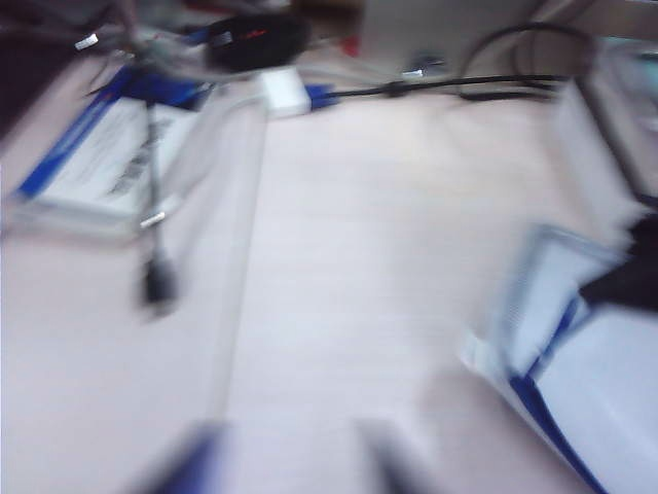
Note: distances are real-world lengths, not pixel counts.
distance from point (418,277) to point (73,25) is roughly forty-four centimetres
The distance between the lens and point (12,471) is twenty-six centimetres.
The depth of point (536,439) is thirty-one centimetres.
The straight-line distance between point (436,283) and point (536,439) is thirteen centimetres.
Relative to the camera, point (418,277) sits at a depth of thirty-seven centimetres.
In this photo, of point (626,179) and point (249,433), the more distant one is point (626,179).
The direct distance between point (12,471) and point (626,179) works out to forty-nine centimetres.
